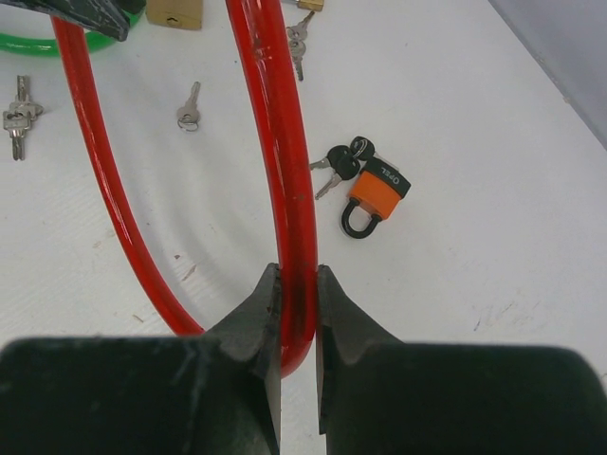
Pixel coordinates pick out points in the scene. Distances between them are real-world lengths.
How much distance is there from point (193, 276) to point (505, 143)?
0.353 m

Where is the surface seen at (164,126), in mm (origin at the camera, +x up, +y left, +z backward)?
(89, 121, -317)

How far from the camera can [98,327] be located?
27.2 centimetres

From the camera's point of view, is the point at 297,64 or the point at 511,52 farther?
the point at 511,52

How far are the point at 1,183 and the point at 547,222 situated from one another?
50.4 centimetres

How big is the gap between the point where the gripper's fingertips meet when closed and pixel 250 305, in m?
0.051

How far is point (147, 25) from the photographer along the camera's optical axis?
33.4 centimetres

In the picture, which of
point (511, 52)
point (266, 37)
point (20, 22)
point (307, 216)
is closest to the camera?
point (266, 37)

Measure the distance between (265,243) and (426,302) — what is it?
15.7cm

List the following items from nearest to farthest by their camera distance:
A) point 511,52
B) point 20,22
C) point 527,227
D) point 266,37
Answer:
point 266,37
point 20,22
point 527,227
point 511,52

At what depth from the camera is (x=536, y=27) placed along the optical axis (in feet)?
1.452

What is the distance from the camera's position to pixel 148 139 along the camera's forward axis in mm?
311

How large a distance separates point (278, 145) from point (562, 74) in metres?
0.495

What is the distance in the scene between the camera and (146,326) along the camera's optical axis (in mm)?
279

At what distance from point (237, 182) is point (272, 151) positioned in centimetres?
22.0

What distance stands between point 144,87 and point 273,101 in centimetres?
27.0

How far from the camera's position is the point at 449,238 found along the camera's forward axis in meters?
0.358

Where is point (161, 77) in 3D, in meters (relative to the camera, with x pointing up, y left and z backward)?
(0.136, 0.127, -0.326)

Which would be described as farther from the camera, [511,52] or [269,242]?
[511,52]

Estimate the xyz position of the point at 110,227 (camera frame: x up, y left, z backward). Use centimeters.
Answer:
(0.2, 15.3, -28.9)

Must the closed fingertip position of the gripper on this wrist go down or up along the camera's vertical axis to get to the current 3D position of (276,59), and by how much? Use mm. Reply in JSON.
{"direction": "up", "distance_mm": 63}

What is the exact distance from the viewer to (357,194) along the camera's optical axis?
12.89 inches

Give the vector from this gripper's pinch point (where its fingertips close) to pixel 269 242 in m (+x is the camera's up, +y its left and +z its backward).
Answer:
(0.007, 0.029, -0.167)

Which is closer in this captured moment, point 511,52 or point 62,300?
point 62,300

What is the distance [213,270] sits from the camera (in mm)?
300

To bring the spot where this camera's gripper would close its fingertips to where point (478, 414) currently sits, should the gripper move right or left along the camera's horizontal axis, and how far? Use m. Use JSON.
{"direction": "right", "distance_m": 0.016}

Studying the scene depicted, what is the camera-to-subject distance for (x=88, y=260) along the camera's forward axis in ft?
0.919
